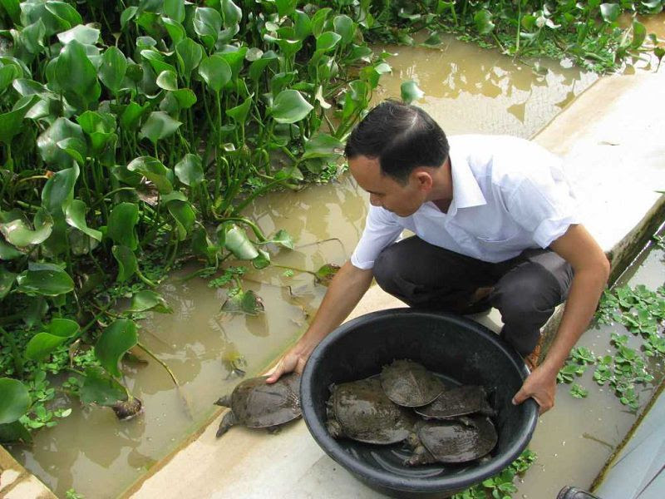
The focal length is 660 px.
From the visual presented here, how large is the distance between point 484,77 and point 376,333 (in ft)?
8.86

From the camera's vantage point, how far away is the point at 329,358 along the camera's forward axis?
190 cm

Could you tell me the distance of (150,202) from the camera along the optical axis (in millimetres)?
2648

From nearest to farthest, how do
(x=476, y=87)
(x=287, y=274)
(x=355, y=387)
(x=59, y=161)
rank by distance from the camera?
(x=355, y=387) < (x=59, y=161) < (x=287, y=274) < (x=476, y=87)

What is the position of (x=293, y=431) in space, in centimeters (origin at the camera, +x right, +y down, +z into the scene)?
(-12, 55, 200)

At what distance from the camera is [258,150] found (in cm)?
296

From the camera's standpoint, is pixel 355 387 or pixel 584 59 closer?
pixel 355 387

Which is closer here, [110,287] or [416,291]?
[416,291]

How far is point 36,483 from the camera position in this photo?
182 centimetres

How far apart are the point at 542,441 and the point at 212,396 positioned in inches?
44.5

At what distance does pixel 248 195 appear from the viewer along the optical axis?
312cm

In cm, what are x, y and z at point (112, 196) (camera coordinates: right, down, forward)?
(-85, -20, 253)

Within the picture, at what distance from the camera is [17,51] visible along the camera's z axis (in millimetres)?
2713

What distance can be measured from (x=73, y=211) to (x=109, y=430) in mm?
740

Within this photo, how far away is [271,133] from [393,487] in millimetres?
1823

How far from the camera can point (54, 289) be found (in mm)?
2117

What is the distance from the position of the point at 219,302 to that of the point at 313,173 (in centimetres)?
90

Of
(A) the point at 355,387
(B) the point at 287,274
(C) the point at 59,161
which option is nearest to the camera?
(A) the point at 355,387

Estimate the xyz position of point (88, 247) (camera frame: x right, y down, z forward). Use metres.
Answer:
(-0.90, -0.01, 2.42)

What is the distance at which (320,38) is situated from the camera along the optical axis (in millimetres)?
3137

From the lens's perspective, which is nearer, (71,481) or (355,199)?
(71,481)

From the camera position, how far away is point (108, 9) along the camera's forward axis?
360 centimetres

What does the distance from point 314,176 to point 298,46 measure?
62 cm
